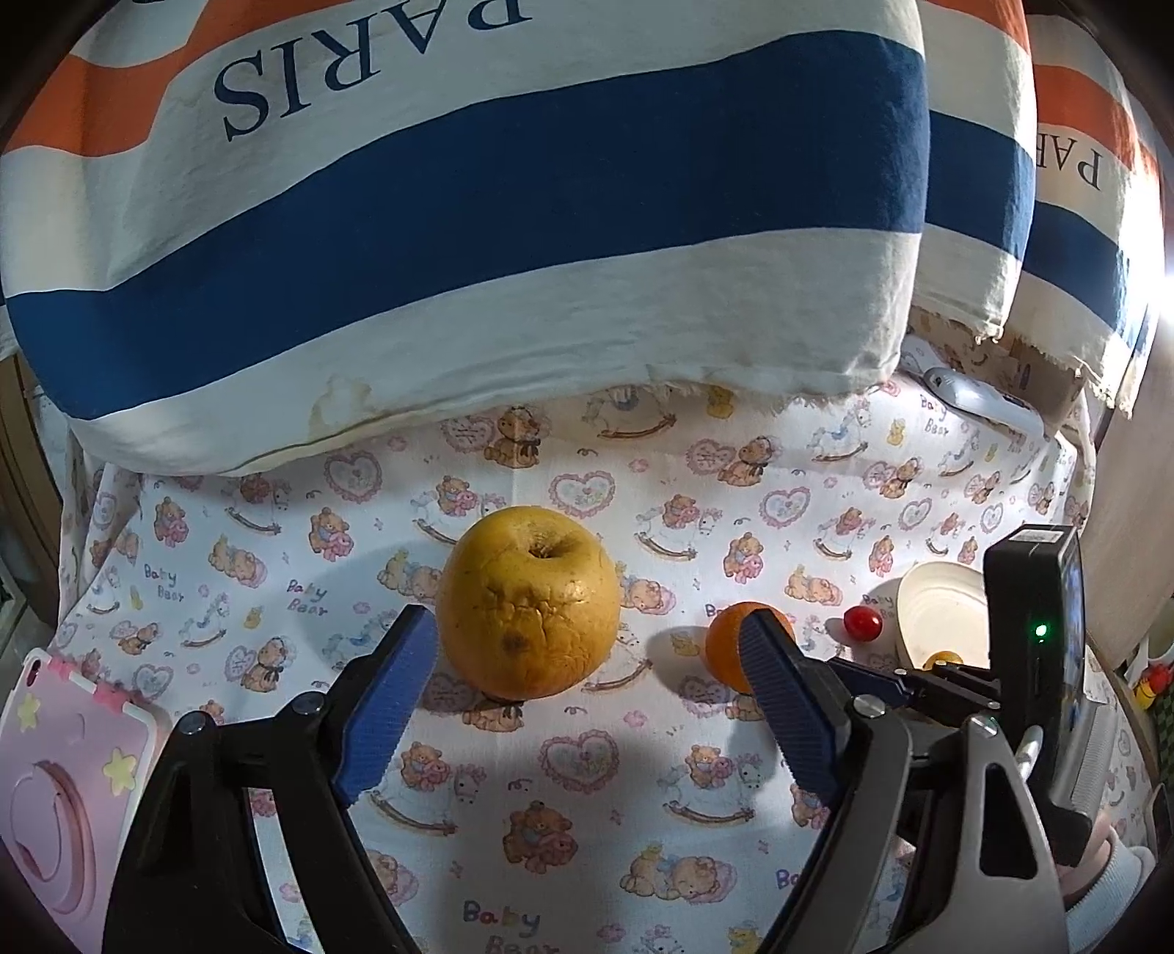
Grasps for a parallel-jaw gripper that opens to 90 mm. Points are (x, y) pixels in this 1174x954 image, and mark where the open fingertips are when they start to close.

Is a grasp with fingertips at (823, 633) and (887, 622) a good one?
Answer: No

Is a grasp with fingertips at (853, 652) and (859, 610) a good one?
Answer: Yes

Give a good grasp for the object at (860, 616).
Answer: [[853, 660], [853, 602]]

